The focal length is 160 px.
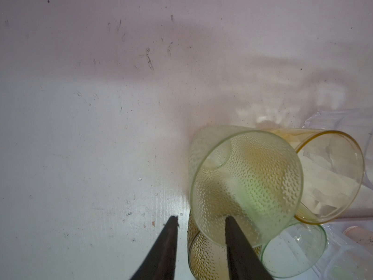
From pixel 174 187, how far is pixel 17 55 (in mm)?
214

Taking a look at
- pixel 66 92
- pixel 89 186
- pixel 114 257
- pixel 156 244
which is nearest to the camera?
pixel 156 244

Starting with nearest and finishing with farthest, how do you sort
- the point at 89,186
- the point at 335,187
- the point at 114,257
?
the point at 335,187
the point at 89,186
the point at 114,257

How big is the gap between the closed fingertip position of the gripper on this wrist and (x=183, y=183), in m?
0.119

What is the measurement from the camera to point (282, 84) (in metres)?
0.198

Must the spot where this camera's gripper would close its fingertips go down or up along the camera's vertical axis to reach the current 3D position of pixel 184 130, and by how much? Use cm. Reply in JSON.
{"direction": "up", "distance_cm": 6.0}

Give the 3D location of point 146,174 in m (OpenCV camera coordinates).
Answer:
(-0.050, 0.042, 0.208)

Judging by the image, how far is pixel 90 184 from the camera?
0.205 m

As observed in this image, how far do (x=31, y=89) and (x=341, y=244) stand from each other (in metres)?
0.421

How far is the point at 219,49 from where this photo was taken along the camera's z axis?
185mm

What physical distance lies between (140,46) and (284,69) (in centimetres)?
18.1

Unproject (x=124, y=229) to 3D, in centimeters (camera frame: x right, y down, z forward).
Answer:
(-8.3, 11.2, 22.0)

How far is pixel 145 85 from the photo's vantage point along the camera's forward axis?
0.188 m

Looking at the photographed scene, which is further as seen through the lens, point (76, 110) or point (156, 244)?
point (76, 110)

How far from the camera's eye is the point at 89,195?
8.18 inches

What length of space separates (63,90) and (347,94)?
1.213 feet

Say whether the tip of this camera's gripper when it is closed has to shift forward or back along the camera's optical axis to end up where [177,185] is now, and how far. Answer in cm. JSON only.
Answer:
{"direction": "forward", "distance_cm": 11.9}

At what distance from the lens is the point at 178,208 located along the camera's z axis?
0.221m

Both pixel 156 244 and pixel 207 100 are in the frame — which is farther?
pixel 207 100

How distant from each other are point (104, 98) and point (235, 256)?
0.623 ft

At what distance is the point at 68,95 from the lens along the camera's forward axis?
18.5 cm

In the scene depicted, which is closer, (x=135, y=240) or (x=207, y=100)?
(x=207, y=100)

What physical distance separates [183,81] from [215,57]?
49mm

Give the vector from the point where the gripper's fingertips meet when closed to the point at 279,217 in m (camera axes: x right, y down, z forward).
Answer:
(0.060, 0.005, 0.016)

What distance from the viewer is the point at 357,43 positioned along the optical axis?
0.637 feet

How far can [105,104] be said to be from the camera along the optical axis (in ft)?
0.619

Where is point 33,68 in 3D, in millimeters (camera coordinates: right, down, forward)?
(-159, -71, 178)
